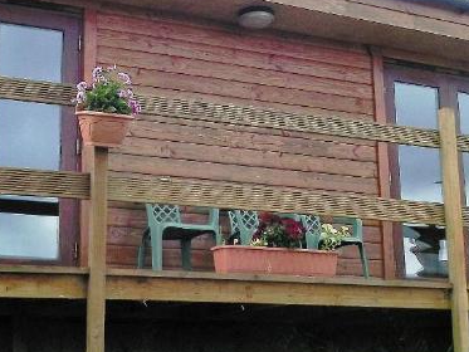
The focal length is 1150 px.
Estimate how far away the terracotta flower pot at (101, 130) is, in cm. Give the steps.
Edge pixels: (75, 115), (133, 121)
Real size ≈ 35.9 cm
Size in the image = √((133 - 75)² + (121 - 115)²) = 58 px
Depth = focal length × real size / size in the image = 1150 × 35.9 / 58 = 711.8 cm
